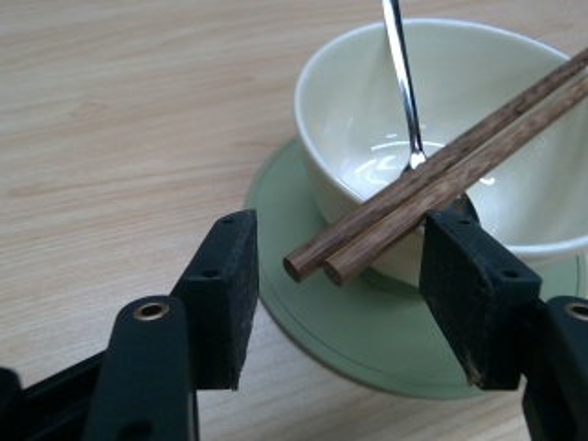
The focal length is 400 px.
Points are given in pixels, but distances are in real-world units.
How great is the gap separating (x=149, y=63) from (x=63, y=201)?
0.120m

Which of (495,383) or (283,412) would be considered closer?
(495,383)

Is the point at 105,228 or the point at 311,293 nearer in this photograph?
the point at 311,293

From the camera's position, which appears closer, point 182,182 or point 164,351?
point 164,351

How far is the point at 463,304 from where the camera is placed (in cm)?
8.0

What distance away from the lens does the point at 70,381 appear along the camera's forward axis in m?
0.065

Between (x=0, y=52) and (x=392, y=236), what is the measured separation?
0.310m

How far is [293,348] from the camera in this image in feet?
0.522

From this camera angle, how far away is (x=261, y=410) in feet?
0.478

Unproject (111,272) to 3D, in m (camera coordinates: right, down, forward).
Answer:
(-0.081, 0.023, 0.178)

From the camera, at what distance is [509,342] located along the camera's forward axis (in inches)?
2.83

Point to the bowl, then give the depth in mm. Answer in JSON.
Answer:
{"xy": [555, 166], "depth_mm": 165}

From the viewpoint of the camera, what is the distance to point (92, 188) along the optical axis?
0.676 feet

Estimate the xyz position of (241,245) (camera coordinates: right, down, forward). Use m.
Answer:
(-0.011, 0.005, 0.087)

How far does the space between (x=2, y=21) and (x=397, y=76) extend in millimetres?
300

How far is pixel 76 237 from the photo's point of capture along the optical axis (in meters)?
0.188

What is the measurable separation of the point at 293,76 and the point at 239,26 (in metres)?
0.073

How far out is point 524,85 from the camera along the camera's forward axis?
6.73 inches
